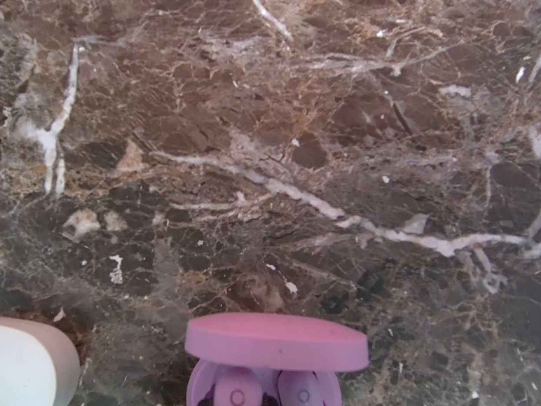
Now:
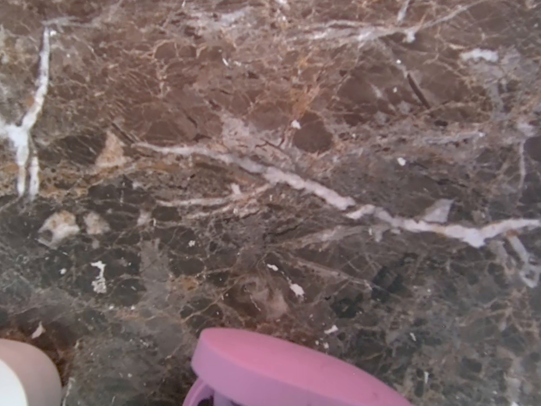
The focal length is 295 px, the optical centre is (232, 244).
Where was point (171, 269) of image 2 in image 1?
[181, 265]
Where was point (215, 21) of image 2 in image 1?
[227, 47]
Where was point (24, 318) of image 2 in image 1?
[47, 303]
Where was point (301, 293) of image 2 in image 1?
[295, 290]
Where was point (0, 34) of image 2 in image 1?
[33, 47]
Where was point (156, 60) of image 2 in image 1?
[174, 78]
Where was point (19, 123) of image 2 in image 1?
[48, 128]
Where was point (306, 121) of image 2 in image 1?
[304, 140]
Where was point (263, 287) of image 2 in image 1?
[262, 284]
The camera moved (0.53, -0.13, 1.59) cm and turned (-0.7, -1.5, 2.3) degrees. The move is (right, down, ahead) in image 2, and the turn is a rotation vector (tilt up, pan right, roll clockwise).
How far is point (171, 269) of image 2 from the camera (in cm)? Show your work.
Match in image 1: (181, 265)
Lens distortion: small
With the camera's turn undone = (181, 265) rotated by (0.7, 1.5, -2.3) degrees = (190, 263)
Shift in x = 190 - 171 = 19 px
Pixels from centre = 190 - 232 = -42 px
Depth = (focal length * move right - pixels from centre * move ahead) / shift = (295 * 0.53 - (-42) * 1.59) / 19 = (156.35 - (-66.78)) / 19 = 223.13 / 19 = 11.7 cm
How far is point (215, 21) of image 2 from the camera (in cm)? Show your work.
Match in image 1: (227, 47)
Lens distortion: small, but non-square pixels can throw off triangulation
Depth: about 13.0 cm
